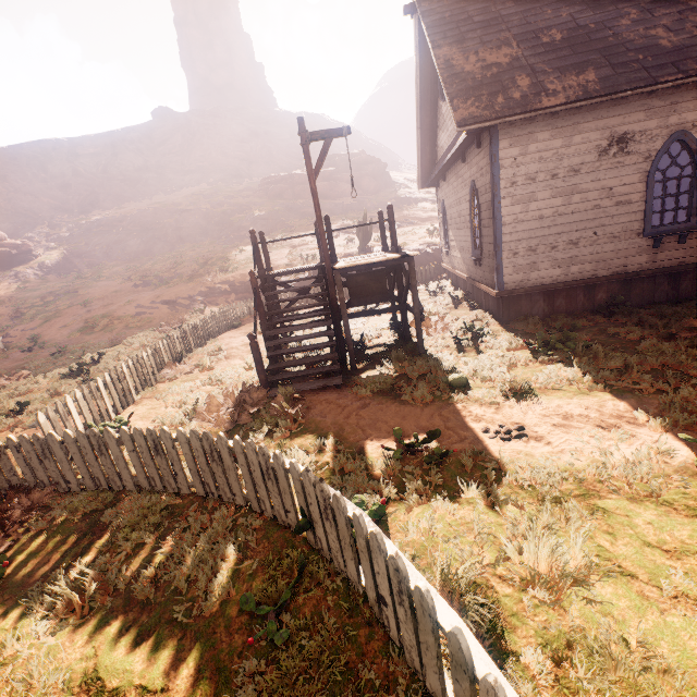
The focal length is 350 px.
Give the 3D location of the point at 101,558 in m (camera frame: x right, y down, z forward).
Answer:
(-2.80, 2.38, 3.96)

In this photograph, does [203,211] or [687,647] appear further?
[203,211]

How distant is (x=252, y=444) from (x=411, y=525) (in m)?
1.86

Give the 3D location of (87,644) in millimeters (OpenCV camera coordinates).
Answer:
(-2260, 2562, 3020)

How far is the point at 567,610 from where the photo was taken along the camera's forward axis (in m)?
2.63

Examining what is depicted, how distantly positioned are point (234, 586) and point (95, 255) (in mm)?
47466

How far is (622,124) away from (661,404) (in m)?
6.87

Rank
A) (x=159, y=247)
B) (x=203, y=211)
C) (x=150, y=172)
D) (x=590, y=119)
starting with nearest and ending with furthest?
(x=590, y=119)
(x=159, y=247)
(x=203, y=211)
(x=150, y=172)

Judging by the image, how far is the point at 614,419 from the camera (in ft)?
15.6

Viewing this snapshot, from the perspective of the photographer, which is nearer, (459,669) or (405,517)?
(459,669)

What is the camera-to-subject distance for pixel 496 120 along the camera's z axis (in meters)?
7.76

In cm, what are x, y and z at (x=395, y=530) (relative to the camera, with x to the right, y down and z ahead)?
(49, 189, 360)

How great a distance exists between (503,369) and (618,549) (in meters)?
3.91

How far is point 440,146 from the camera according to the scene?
1504 cm

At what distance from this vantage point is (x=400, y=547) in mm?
3402

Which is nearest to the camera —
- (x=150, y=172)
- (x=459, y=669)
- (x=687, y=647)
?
(x=459, y=669)

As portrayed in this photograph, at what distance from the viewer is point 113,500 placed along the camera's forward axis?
16.4ft

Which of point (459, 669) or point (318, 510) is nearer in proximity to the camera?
point (459, 669)

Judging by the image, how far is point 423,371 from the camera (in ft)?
24.1

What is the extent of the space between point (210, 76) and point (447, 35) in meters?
82.8

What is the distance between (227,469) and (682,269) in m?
11.2

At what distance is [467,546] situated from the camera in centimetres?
320

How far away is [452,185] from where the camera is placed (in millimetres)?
13602
